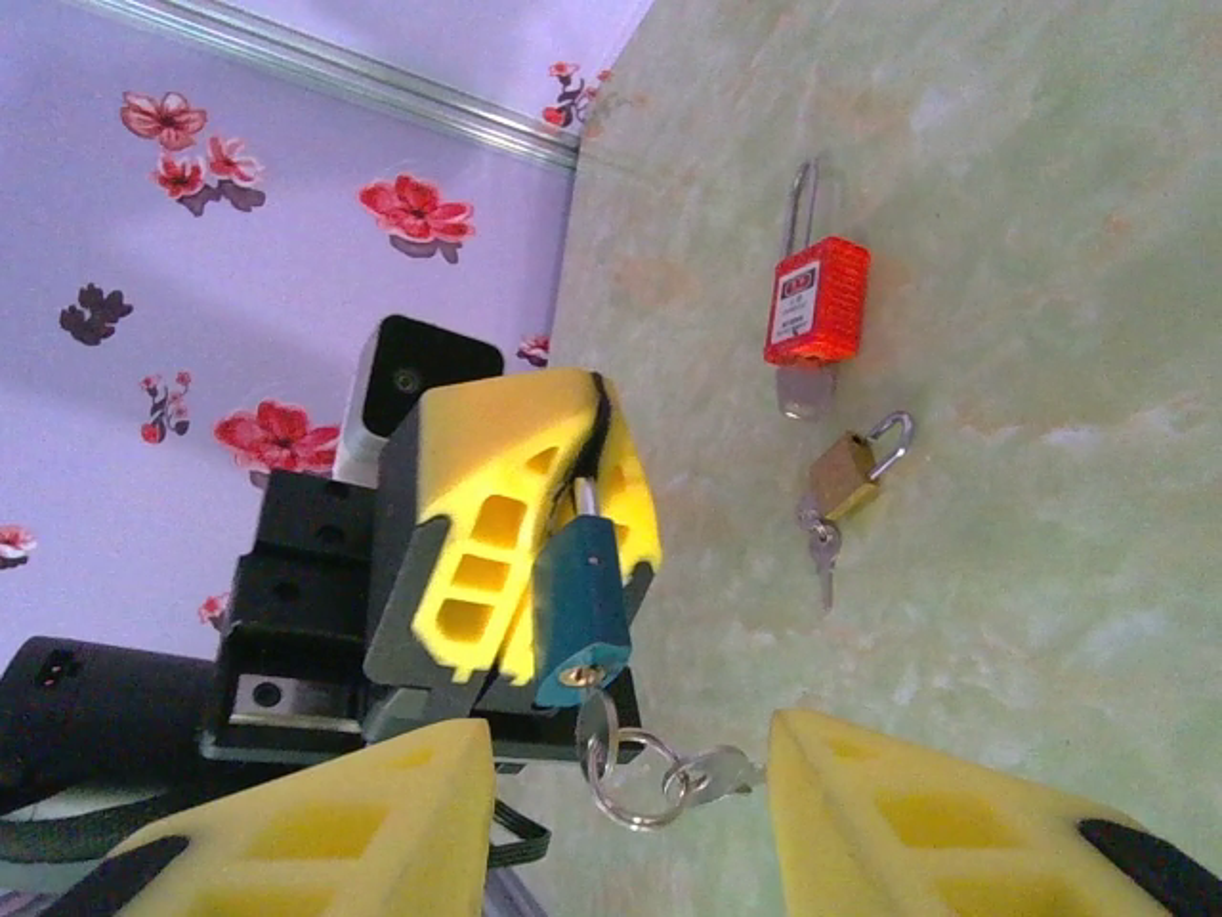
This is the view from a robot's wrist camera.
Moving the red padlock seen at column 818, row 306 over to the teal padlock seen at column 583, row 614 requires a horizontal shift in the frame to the left.
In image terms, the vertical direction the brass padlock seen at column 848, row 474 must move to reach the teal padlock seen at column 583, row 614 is down.
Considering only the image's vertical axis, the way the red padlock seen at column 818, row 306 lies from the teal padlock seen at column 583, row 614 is up.
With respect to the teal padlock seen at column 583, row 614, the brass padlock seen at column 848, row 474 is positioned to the right in the frame.
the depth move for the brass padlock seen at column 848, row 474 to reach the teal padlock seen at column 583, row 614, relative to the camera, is closer
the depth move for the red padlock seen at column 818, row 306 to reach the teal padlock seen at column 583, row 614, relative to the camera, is closer
